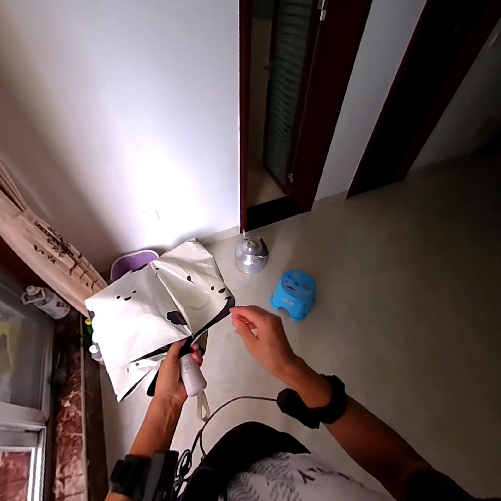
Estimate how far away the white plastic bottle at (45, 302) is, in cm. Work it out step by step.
Edge pixels: (25, 291), (69, 313)
Real size: about 24.2 cm
Apparent size = sqrt((69 - 25)^2 + (313 - 291)^2) = 49 px
Focal length: about 220 px
Depth = focal length * real size / apparent size = 220 * 24.2 / 49 = 108.7 cm
